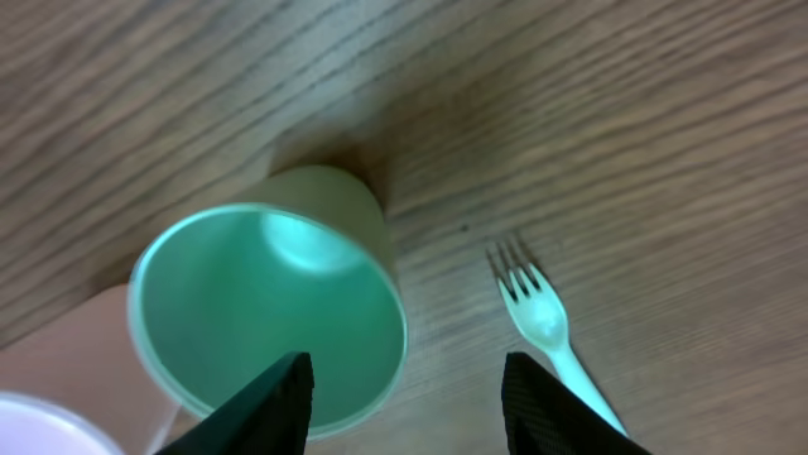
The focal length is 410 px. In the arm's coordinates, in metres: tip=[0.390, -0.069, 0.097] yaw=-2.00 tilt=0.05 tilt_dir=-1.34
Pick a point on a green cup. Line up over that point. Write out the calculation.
Green cup: at (261, 279)
Spot straight below the gripper: (392, 217)
Gap right in the picture ≈ -0.056 m
Gap up in the picture ≈ -0.020 m
Picture right, in the arm's axes = (cos(yaw), sin(yaw)) = (cos(-2.00), sin(-2.00)) = (-0.416, -0.909)
Picture up, in the arm's axes = (-sin(yaw), cos(yaw)) = (0.909, -0.416)
Move = gap right × picture right + gap up × picture up = -0.056 × (-0.416, -0.909) + (-0.020) × (0.909, -0.416) = (0.005, 0.059) m
Goal = tip + move = (0.390, -0.069) + (0.005, 0.059) = (0.395, -0.010) m
Length of the move = √(0.005² + 0.059²) = 0.059 m
Already lined up (within 0.02 m)? 0.059 ≥ 0.02, so no
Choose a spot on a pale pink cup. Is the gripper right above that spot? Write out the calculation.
Pale pink cup: at (71, 365)
Spot straight below the gripper: (392, 217)
Gap right in the picture ≈ -0.111 m
Gap up in the picture ≈ -0.029 m
Picture right, in the arm's axes = (cos(yaw), sin(yaw)) = (cos(-2.00), sin(-2.00)) = (-0.416, -0.909)
Picture up, in the arm's axes = (-sin(yaw), cos(yaw)) = (0.909, -0.416)
Move = gap right × picture right + gap up × picture up = -0.111 × (-0.416, -0.909) + (-0.029) × (0.909, -0.416) = (0.020, 0.113) m
Goal = tip + move = (0.390, -0.069) + (0.020, 0.113) = (0.410, 0.044) m
Length of the move = √(0.020² + 0.113²) = 0.115 m
Lined up (within 0.02 m)? 0.115 ≥ 0.02, so no
